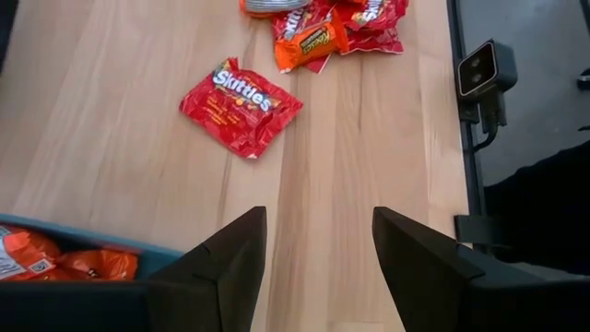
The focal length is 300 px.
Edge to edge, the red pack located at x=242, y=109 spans 8.1 cm.
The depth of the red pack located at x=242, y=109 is 25.9 cm.
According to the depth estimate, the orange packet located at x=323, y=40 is 28.6 cm from the camera.
